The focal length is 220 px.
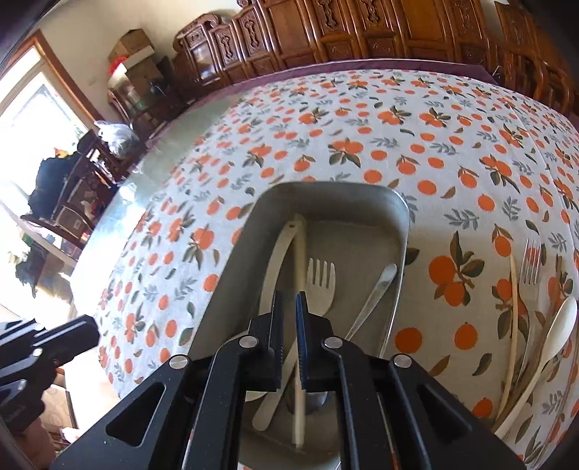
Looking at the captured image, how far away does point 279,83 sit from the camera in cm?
51.7

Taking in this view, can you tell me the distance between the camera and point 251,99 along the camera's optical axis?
50.6 centimetres

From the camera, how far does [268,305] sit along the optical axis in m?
0.173

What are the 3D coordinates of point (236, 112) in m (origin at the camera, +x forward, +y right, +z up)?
(0.490, -0.132, 0.339)

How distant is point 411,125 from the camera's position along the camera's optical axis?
24.8 centimetres

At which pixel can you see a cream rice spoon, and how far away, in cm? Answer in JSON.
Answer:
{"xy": [279, 250], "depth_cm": 19.2}

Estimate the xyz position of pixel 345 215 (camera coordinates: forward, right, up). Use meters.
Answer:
(0.192, 0.051, 0.025)

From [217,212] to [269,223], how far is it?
12.1 centimetres

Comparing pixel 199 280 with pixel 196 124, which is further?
pixel 196 124

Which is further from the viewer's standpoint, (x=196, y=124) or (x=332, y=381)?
(x=196, y=124)

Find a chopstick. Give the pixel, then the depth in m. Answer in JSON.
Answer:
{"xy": [299, 246], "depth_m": 0.195}

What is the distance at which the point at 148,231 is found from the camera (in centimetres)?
34.6

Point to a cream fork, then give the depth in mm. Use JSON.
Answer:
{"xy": [320, 296], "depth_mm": 170}

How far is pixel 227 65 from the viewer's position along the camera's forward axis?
3.635 ft

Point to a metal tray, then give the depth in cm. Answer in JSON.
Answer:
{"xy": [344, 231], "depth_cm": 20.0}

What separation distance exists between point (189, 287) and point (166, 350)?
0.082 meters

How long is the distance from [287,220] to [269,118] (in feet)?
0.973

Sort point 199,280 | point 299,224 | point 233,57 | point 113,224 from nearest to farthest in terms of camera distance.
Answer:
point 299,224 < point 199,280 < point 113,224 < point 233,57

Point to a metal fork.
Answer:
(532, 268)

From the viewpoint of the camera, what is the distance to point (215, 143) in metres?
0.421

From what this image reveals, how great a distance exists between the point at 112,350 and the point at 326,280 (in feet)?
1.120

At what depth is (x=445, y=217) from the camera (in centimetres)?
17.0

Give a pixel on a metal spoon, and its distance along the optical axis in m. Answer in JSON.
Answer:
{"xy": [376, 293], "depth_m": 0.162}
